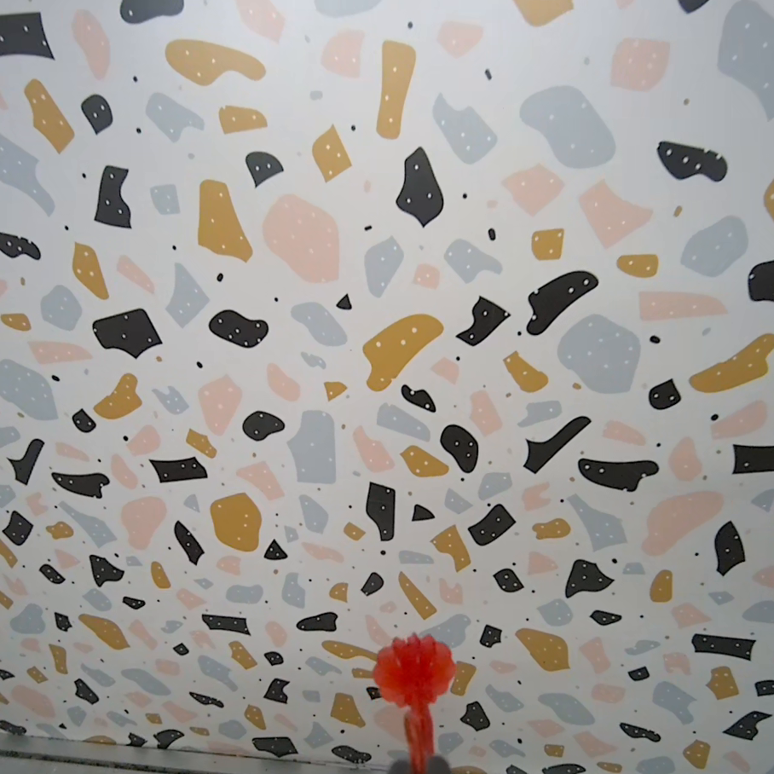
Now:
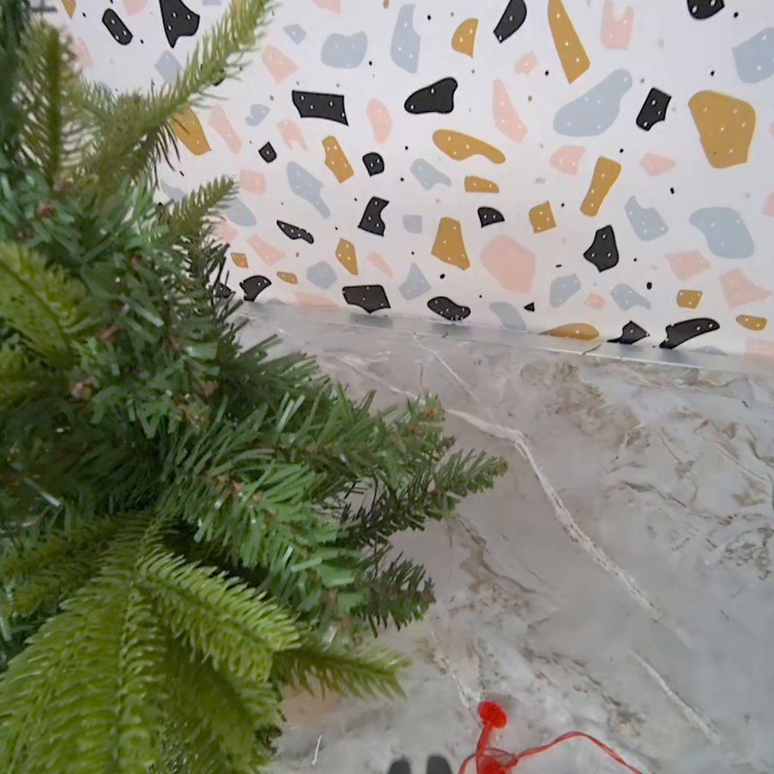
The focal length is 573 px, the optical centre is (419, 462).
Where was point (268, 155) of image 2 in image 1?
[182, 651]
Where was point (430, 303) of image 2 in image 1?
[333, 750]
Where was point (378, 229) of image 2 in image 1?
[282, 699]
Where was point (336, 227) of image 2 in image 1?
[243, 697]
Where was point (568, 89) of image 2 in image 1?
[424, 622]
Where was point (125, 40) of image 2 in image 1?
[58, 581]
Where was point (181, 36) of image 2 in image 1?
[107, 581]
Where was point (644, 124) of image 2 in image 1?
[486, 644]
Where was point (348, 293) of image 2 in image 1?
[257, 742]
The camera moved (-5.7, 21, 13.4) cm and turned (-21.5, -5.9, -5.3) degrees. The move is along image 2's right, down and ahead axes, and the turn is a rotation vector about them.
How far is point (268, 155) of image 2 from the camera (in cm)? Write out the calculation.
In image 1: (182, 651)
Lens distortion: small, but non-square pixels can throw off triangulation
Depth ≈ 58.0 cm
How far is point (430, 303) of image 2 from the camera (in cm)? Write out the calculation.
In image 1: (333, 750)
Lens distortion: small, but non-square pixels can throw off triangulation
Depth ≈ 65.1 cm
